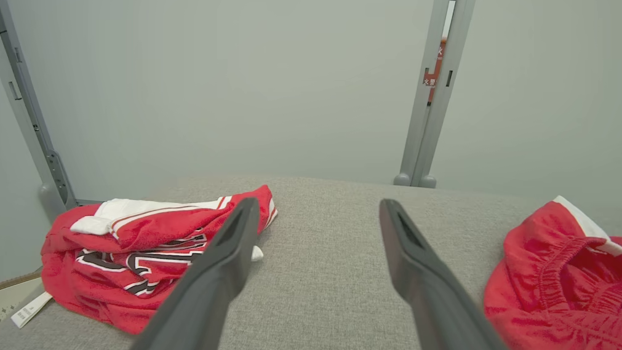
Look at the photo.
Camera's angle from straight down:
62°
